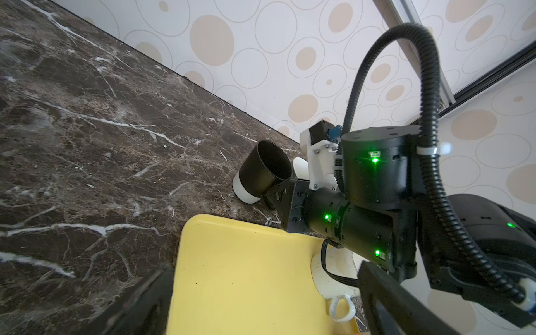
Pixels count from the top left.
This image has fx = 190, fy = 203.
[request] With a left-right mirroring error, which side of the gripper would the handle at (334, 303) show up on in the camera image, left or right?
[reply] left
[request] To close up the packing gap between the gripper and the handle, which direction should the handle be pushed, as seen from the camera, right or left?
[reply] left
